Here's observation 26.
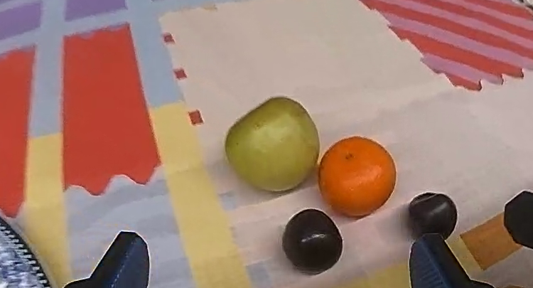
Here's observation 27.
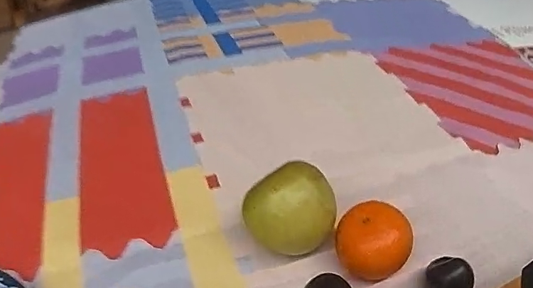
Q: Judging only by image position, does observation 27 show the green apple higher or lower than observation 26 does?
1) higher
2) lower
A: 2)
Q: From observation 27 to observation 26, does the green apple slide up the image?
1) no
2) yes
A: 2)
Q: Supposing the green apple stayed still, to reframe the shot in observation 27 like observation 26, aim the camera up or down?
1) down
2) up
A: 1)
